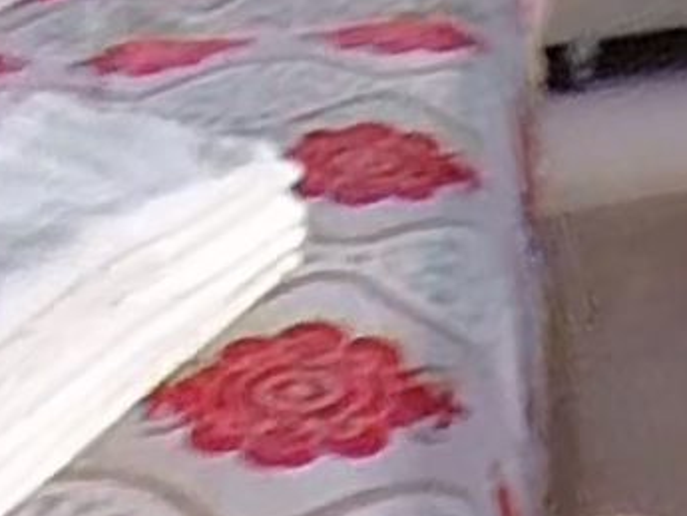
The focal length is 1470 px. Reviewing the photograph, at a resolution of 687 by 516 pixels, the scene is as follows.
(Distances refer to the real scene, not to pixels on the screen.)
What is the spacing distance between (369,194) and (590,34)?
4.320 ft

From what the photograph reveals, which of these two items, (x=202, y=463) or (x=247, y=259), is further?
(x=247, y=259)

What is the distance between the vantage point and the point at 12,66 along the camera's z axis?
140.3cm

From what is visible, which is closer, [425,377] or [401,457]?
[401,457]

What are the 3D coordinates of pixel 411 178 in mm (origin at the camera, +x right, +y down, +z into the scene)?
(50, -59, 1079)

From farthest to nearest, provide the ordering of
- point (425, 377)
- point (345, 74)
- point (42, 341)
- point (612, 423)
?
point (612, 423), point (345, 74), point (425, 377), point (42, 341)

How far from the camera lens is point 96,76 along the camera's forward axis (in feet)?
4.384

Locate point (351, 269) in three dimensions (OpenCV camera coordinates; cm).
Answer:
(0.5, 0.8, 95.8)

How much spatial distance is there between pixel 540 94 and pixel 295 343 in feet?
4.581

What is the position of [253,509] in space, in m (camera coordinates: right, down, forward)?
(-0.044, 0.123, 0.727)

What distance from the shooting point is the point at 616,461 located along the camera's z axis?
6.803 ft

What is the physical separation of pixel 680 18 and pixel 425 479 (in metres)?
1.737

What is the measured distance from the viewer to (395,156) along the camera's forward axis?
109.8cm

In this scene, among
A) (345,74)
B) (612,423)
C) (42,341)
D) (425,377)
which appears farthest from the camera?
(612,423)

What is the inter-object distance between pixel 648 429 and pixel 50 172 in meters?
1.376

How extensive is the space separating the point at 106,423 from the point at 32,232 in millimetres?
114

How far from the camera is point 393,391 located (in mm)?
829

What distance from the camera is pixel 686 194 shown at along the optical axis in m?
2.100

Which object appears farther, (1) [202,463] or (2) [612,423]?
(2) [612,423]

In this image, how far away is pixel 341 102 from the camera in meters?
1.209

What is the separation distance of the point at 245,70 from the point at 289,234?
1.376 feet

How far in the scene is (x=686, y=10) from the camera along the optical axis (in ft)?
7.690

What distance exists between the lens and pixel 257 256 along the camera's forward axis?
908 millimetres
